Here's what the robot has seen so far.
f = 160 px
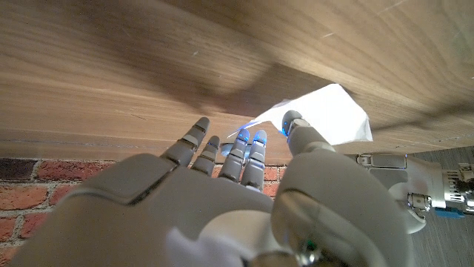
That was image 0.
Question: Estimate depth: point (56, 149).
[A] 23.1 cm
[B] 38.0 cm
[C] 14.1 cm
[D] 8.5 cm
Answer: [B] 38.0 cm

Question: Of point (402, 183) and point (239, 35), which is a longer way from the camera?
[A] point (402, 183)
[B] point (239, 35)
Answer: [A] point (402, 183)

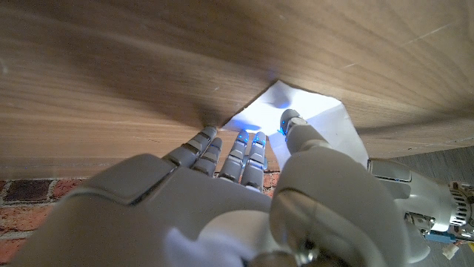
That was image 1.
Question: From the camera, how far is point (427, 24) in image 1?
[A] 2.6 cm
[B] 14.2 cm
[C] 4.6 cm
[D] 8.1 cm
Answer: [D] 8.1 cm

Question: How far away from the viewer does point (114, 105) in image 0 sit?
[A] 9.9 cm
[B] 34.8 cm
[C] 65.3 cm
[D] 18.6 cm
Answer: [D] 18.6 cm

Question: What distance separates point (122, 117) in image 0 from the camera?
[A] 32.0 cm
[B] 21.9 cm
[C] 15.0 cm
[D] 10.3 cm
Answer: [B] 21.9 cm

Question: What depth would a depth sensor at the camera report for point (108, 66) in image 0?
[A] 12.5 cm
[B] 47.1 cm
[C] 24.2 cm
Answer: [A] 12.5 cm

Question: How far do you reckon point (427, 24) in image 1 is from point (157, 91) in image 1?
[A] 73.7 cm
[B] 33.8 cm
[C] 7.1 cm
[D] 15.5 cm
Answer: [D] 15.5 cm

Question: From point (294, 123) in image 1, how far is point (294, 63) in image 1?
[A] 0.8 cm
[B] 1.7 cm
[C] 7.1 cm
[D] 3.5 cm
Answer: [D] 3.5 cm

